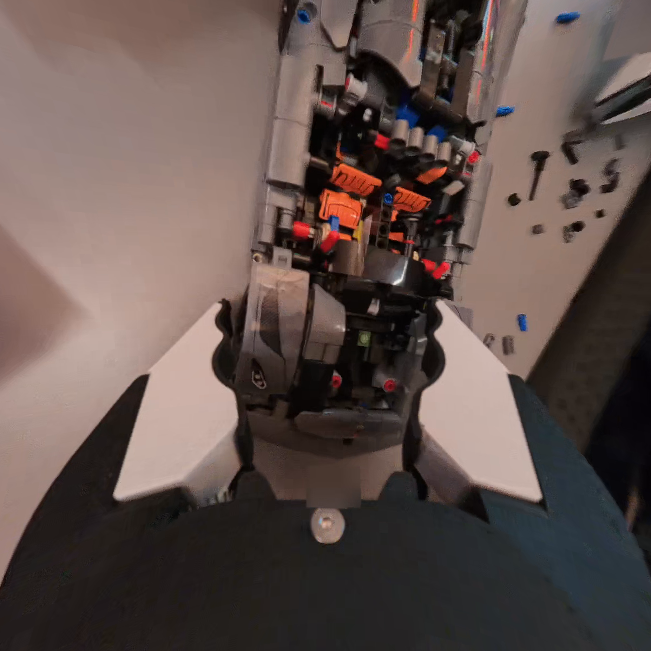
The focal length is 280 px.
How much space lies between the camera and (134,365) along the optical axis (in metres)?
0.140

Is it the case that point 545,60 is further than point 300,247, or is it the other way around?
point 545,60

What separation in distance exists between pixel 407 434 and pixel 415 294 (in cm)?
8.7

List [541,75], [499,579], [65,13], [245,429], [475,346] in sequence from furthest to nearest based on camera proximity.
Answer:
[541,75] > [65,13] > [475,346] > [245,429] > [499,579]

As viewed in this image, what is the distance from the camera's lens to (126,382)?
13.9 cm

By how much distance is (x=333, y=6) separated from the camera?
0.361 feet

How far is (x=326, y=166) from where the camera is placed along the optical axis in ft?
0.421

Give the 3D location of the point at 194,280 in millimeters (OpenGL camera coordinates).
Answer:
(-68, 23, -148)

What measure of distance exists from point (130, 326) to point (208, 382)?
0.083 metres

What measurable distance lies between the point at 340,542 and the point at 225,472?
0.035 metres

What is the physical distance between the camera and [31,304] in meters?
0.124

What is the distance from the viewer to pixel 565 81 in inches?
10.12

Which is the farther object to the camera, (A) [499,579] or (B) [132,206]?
(B) [132,206]

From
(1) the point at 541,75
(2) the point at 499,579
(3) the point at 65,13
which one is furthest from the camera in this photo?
(1) the point at 541,75

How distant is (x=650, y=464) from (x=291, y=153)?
1.254 ft

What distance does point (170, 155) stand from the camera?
0.465 ft

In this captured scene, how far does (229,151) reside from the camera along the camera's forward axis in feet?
0.499

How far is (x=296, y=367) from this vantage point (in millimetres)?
122

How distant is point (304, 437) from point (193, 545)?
92 mm

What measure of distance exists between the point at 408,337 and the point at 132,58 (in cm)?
18.7

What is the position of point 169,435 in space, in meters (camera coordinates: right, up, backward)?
(-0.038, -0.027, -0.069)

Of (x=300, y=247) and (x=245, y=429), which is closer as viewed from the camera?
(x=245, y=429)

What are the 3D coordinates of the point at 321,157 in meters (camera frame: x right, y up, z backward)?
(-0.002, 0.077, -0.130)
